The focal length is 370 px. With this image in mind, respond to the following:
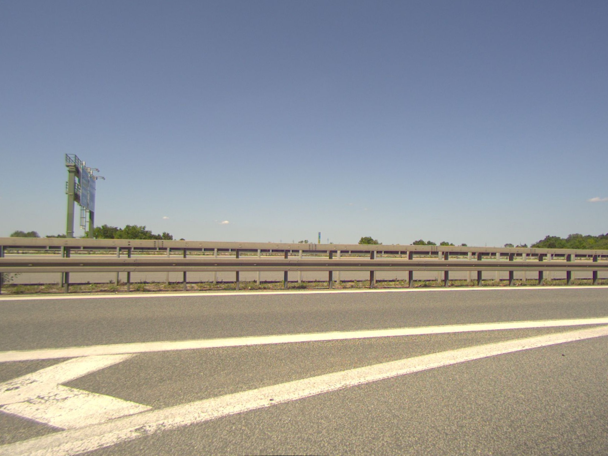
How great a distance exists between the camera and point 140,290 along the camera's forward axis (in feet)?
28.3

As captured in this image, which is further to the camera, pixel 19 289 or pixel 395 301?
pixel 19 289

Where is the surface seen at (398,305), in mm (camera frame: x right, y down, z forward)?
(1860, 1476, 7506)

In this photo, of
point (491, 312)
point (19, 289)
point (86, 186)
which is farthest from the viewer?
point (86, 186)

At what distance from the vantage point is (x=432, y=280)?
12.9 m

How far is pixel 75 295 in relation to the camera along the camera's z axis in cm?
735

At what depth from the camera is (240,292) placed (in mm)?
8364

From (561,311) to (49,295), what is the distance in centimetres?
992

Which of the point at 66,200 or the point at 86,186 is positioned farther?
the point at 86,186

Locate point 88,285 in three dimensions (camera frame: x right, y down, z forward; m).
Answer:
(-5.45, 1.40, 9.18)

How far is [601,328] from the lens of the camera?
6.17 m

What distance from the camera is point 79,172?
41736mm

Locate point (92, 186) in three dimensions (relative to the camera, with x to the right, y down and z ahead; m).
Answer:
(-29.63, -5.61, 51.07)

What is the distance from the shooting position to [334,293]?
8.67m

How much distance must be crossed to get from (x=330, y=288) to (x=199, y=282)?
378 centimetres

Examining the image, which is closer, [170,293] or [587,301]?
[170,293]

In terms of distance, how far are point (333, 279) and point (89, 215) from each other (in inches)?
2079

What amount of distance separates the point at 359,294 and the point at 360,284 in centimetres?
241

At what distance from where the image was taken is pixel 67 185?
130 ft

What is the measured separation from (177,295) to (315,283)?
478 centimetres

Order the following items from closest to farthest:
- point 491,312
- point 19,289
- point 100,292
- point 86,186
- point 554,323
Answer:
point 554,323 < point 491,312 < point 100,292 < point 19,289 < point 86,186

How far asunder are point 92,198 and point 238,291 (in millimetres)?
51384

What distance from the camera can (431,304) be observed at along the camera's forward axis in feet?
25.2
